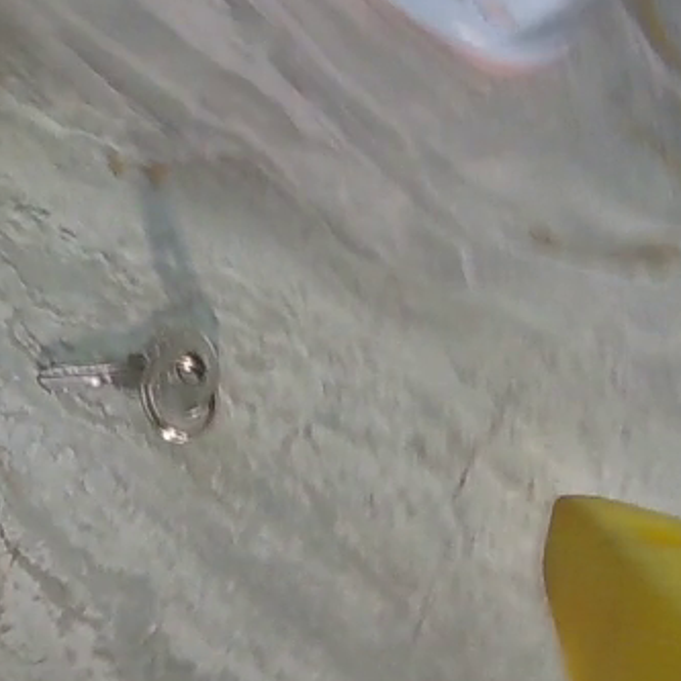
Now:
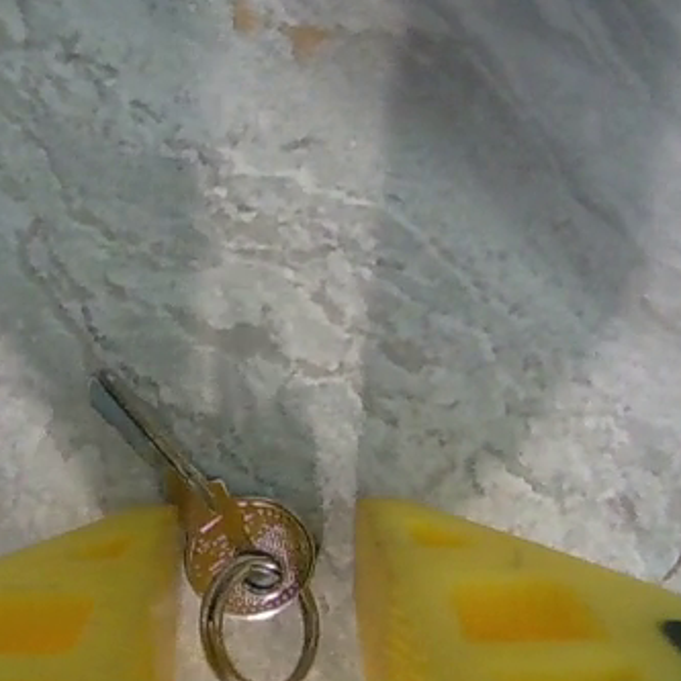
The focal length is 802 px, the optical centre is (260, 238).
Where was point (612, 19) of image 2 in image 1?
[344, 124]
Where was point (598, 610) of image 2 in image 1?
on the gripper
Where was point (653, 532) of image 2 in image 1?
[440, 462]
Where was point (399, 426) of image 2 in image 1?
[257, 412]
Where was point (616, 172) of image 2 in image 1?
[366, 223]
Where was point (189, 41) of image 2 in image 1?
[87, 186]
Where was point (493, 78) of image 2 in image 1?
[275, 176]
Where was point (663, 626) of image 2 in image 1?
on the gripper
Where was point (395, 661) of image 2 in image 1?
on the gripper
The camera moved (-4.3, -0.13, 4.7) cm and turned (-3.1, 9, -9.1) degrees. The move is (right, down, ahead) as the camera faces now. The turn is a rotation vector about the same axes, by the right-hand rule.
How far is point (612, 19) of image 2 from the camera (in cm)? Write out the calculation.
Same point in image 1: (344, 124)
Lens distortion: small
Corrected for the turn = (344, 124) rotated by (3.1, -9, 9.1) degrees = (239, 85)
Shift in x = 239 - 612 = -373 px
Pixels from centre = 239 - 260 = -21 px
Depth = (focal length × move right - pixels from centre × move ahead) / shift = (802 × (-4.3) - (-21) × 4.7) / (-373) = (-3448.6 - (-98.7)) / (-373) = -3349.9 / (-373) = 9.0 cm
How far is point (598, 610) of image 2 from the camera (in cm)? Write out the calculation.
Same point in image 1: it moves with the camera, so can't triangulate
Estimated depth ≈ 6.5 cm
